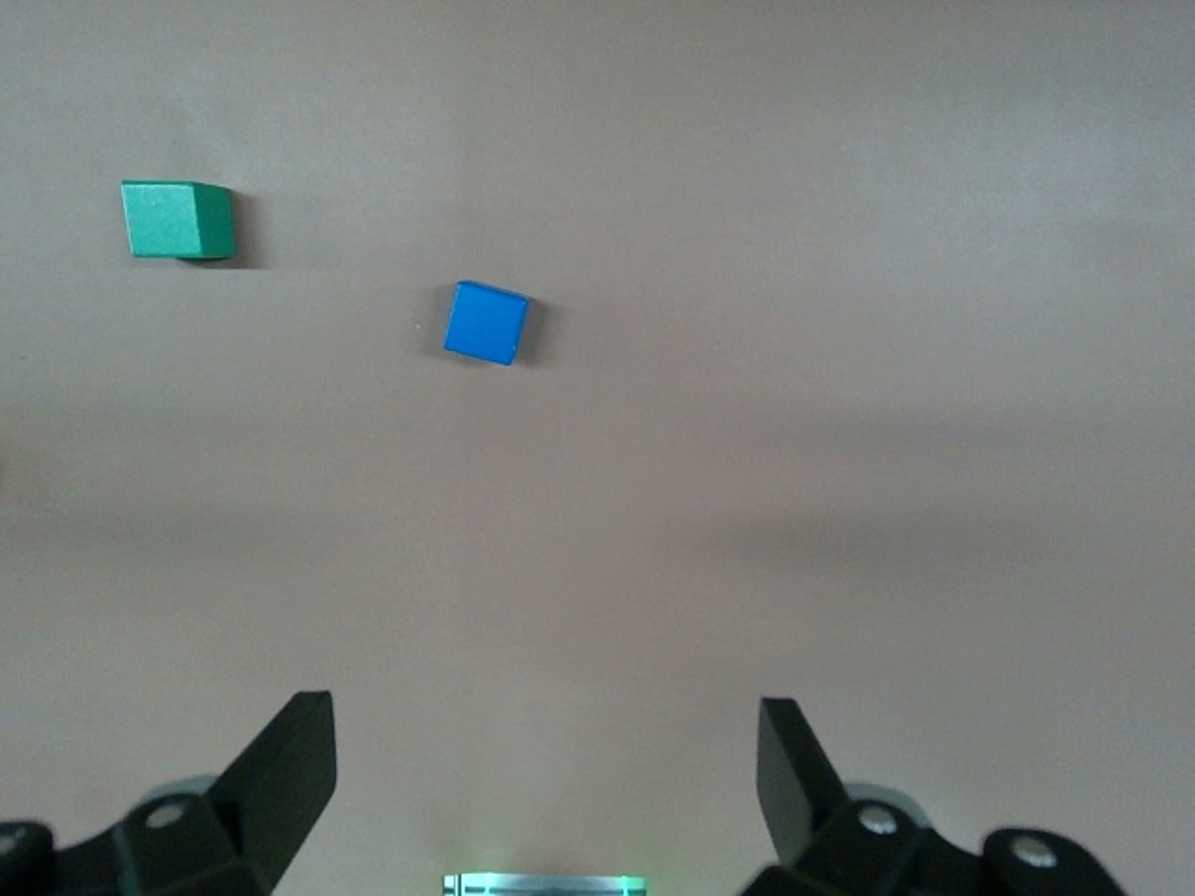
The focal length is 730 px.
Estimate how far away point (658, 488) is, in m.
0.585
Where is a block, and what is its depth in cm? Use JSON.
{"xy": [176, 219], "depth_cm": 48.0}
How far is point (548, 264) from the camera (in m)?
0.542
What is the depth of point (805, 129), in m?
0.526
